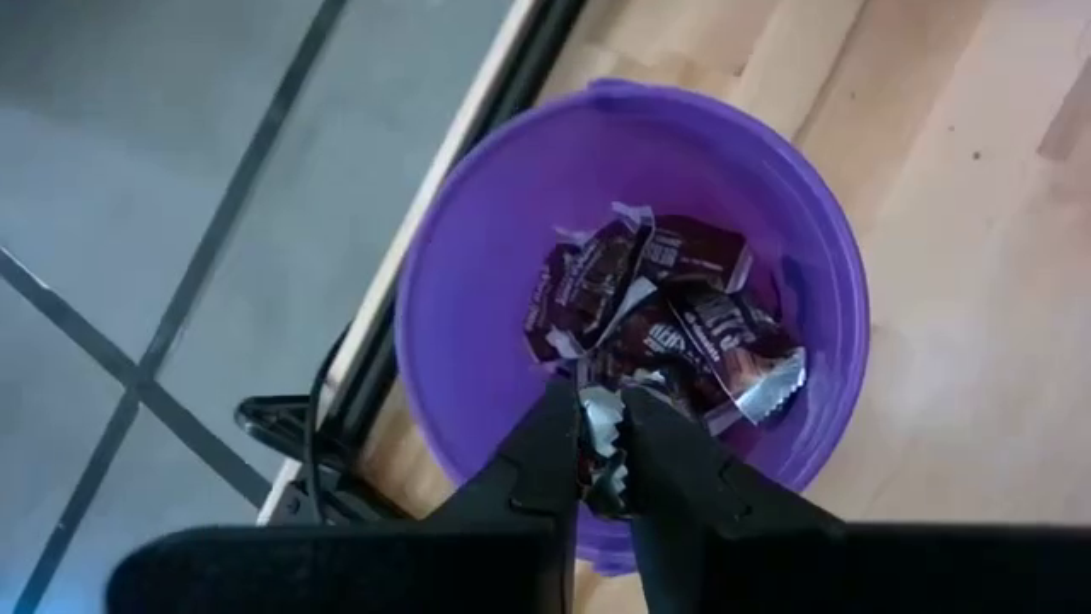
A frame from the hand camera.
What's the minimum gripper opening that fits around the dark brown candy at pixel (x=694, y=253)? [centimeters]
2.5 cm
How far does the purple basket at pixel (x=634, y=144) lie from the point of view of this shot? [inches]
7.8 in
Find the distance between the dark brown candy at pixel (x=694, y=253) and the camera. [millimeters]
232 mm
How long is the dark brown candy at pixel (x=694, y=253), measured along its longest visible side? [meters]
0.041 m
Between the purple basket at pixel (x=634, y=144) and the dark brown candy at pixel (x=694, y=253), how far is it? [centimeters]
5.8 cm
